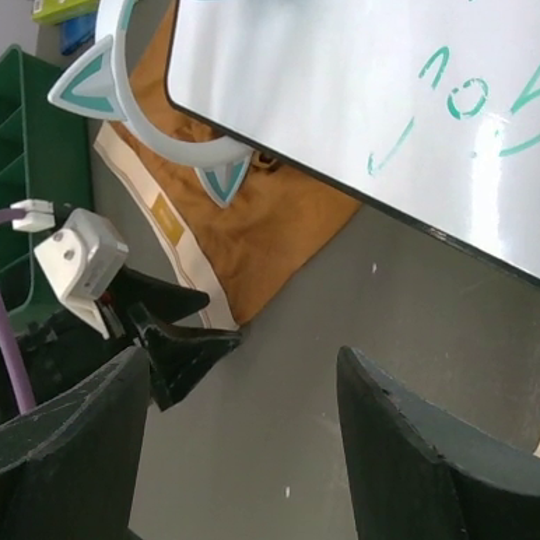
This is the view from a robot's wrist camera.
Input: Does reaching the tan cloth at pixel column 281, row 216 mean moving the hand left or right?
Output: right
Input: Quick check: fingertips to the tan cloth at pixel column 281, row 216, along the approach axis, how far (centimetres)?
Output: 23.3
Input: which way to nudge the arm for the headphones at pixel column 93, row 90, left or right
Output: left
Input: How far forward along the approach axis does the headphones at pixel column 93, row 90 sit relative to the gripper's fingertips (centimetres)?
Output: 22.9
